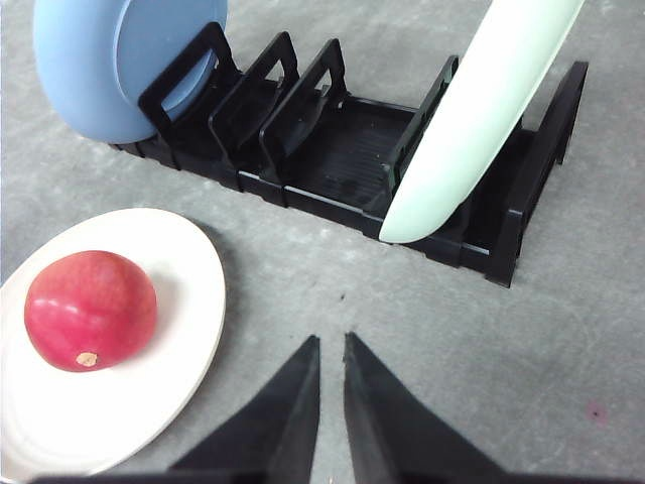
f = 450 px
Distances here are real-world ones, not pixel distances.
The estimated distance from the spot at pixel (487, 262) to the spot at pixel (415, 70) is 212 mm.
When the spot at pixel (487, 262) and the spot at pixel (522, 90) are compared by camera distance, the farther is the spot at pixel (487, 262).
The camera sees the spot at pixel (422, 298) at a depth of 293 mm.
